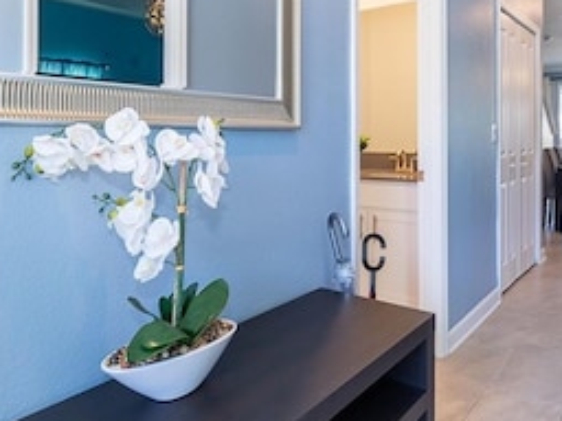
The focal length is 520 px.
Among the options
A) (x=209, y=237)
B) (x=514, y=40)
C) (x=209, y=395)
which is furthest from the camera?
(x=514, y=40)

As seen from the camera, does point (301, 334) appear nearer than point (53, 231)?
No

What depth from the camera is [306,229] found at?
1638 mm

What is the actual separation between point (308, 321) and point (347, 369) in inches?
11.2

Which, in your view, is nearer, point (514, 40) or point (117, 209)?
point (117, 209)

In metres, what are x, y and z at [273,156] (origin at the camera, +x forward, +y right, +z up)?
(1.48, -0.03, 0.17)

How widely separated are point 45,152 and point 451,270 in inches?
95.0

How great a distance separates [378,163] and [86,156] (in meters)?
3.06

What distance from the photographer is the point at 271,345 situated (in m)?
1.30

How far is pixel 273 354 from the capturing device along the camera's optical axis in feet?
4.10

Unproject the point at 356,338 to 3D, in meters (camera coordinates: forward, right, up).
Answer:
(1.35, 0.18, -0.30)

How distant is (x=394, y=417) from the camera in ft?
4.62

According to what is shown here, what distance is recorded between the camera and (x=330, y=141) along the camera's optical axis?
67.9 inches

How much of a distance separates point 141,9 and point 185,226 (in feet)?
1.63

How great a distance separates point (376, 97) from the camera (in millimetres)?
4708

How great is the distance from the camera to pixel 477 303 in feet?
10.7

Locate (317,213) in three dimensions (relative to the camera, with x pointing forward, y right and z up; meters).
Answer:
(1.68, 0.11, 0.01)

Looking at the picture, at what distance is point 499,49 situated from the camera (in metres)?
3.37

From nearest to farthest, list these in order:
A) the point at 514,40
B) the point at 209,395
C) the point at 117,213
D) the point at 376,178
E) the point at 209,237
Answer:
1. the point at 117,213
2. the point at 209,395
3. the point at 209,237
4. the point at 376,178
5. the point at 514,40

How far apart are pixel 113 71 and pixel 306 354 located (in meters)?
0.77

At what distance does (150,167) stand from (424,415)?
41.1 inches

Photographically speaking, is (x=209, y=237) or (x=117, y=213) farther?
(x=209, y=237)

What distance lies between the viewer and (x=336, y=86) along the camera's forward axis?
68.4 inches
